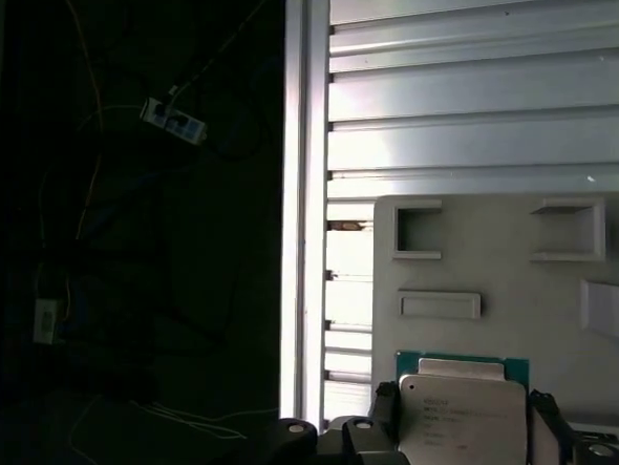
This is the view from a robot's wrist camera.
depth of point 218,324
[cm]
114.0

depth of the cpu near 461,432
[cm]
13.0

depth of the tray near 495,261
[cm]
29.1

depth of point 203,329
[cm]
115.1

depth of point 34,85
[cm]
135.7

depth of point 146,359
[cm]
118.7

